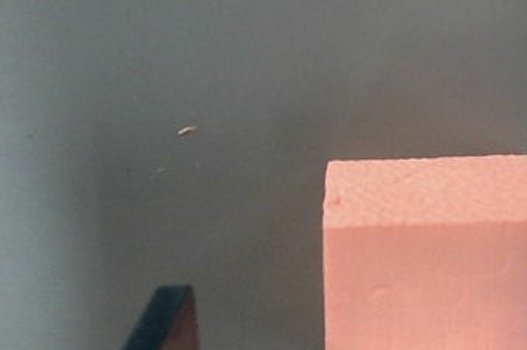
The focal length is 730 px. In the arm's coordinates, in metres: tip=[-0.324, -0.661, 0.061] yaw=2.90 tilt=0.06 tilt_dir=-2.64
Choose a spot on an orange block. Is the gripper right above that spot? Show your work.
Orange block: pixel (459, 259)
Going straight down, the gripper lands at: (411, 305)
Gap right in the image ≈ 0.011 m
Gap up in the image ≈ 0.011 m
Image right, in the arm's axes = (cos(yaw), sin(yaw)) = (cos(2.90), sin(2.90)) = (-0.971, 0.239)
Image up, in the arm's axes = (-sin(yaw), cos(yaw)) = (-0.239, -0.971)
Move = gap right · image right + gap up · image up = 0.011 · (-0.971, 0.239) + 0.011 · (-0.239, -0.971) = (-0.013, -0.008) m
New position = tip + move = (-0.324, -0.661) + (-0.013, -0.008) = (-0.337, -0.669) m
Length of the move = √((-0.013)² + (-0.008)²) = 0.015 m
Lined up (within 0.02 m)? 0.015 < 0.02, so yes
